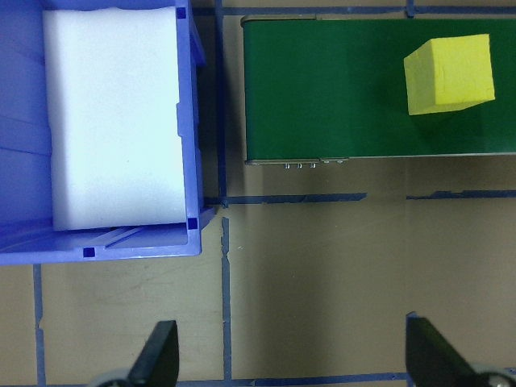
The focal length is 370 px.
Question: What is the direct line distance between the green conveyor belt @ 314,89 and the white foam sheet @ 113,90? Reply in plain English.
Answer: It's about 23.1 cm.

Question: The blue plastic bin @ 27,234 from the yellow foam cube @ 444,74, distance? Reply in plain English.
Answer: About 44.1 cm.

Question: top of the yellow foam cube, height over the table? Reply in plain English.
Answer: Its top is 13.2 cm up.

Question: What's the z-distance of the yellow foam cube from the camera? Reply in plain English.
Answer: Roughly 34.3 cm from the viewpoint.

